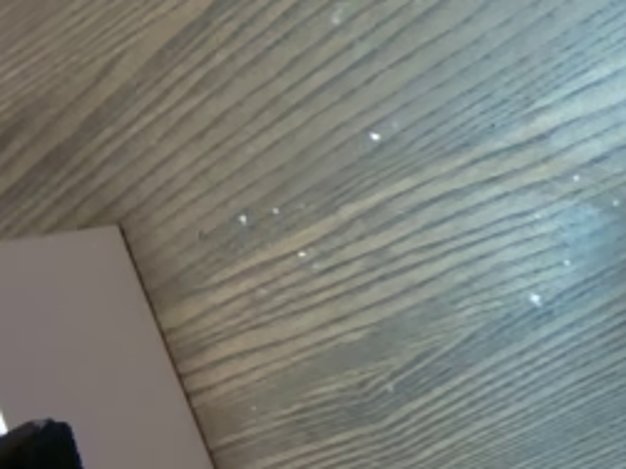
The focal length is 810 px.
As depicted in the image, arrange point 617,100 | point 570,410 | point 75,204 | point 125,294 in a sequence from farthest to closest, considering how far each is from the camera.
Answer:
point 75,204 > point 125,294 > point 570,410 > point 617,100

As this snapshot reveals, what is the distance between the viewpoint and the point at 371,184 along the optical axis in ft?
1.163

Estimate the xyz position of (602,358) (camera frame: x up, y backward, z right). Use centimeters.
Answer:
(-5.1, -31.7, 11.7)

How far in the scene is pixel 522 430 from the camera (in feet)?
1.098

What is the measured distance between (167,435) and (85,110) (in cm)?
16.3

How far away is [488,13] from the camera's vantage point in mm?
323

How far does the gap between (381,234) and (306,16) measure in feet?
0.339

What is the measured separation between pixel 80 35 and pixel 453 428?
0.261 metres

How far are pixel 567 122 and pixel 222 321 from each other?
0.186m

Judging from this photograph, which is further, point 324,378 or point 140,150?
point 140,150

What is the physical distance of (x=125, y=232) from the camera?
415mm

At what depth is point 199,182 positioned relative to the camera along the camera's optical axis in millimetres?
393

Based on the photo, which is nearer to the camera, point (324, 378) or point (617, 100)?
point (617, 100)

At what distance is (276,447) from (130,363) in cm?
7.7

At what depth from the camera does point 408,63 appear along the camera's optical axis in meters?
0.341

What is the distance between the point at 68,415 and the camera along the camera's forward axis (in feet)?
1.126

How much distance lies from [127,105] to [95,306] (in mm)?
98

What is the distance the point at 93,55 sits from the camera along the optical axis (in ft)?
1.357

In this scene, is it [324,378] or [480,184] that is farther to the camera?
[324,378]

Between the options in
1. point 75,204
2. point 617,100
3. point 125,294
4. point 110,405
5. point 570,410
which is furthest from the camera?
point 75,204

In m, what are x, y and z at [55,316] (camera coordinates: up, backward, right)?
(-0.033, -0.359, -0.104)

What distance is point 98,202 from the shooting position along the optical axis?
1.379ft

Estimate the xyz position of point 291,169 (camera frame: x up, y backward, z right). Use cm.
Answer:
(3.0, -37.1, -0.8)
